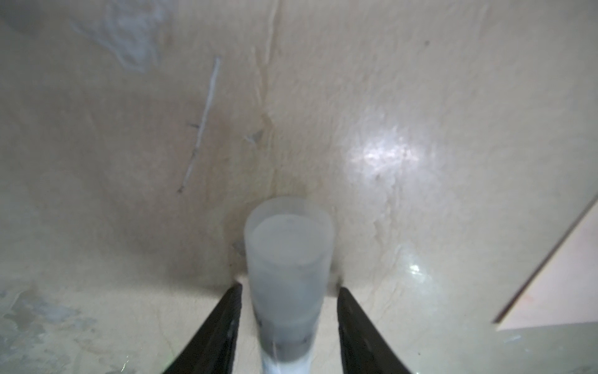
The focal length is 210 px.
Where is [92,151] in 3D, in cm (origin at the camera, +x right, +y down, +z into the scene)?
(-5.6, -0.8, 6.1)

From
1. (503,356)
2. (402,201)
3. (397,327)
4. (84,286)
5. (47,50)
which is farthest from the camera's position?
(503,356)

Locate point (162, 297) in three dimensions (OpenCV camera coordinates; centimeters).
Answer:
(-5.8, 5.1, 9.7)

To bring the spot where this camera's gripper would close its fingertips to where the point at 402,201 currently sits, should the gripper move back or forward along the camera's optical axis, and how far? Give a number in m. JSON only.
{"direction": "back", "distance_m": 0.022}

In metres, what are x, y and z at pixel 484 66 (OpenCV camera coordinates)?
(0.049, -0.026, 0.051)

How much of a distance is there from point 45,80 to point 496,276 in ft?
0.562

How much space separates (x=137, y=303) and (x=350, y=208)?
0.352 ft

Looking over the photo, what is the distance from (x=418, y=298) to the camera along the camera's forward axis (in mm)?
102

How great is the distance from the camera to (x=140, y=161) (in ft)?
0.206

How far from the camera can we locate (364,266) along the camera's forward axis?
89 mm

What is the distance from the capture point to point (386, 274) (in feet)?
0.301

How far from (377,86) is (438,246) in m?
0.067

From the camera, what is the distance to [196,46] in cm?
4.8

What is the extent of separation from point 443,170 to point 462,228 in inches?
1.14

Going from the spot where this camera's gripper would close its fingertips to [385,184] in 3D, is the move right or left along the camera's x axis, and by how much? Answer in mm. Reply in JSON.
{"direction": "right", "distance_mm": 33}

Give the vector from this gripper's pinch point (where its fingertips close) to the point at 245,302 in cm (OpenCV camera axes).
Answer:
(-1.9, 0.4, 0.7)

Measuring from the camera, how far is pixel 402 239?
0.081 meters

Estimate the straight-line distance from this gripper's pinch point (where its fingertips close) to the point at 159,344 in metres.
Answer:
0.086

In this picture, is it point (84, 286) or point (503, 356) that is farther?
point (503, 356)

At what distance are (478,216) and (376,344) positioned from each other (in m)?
0.056

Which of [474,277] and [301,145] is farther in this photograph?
[474,277]

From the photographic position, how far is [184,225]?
0.076m

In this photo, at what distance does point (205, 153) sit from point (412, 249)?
8.4 cm

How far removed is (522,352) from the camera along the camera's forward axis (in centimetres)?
13.3

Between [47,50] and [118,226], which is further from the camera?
[118,226]

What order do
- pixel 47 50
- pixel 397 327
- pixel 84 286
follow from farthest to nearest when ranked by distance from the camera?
1. pixel 397 327
2. pixel 84 286
3. pixel 47 50

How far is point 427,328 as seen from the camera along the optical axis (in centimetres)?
11.7
